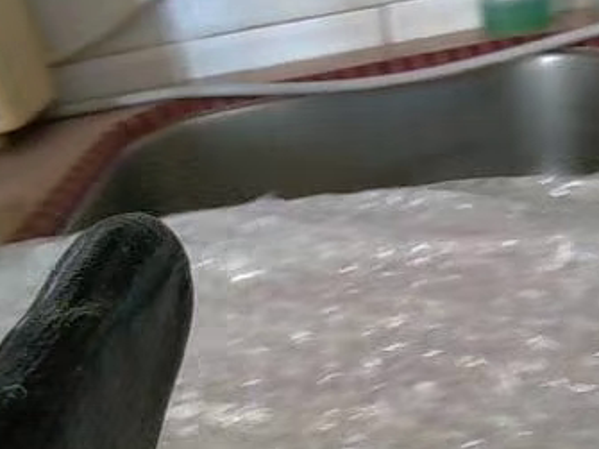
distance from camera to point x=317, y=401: 7.9 inches.
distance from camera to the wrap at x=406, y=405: 7.5 inches.
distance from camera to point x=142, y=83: 27.8 inches.
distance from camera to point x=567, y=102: 23.1 inches.
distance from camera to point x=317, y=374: 8.3 inches.
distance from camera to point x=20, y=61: 23.4 inches.
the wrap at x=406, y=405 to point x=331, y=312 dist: 2.0 inches.
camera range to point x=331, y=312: 9.2 inches.
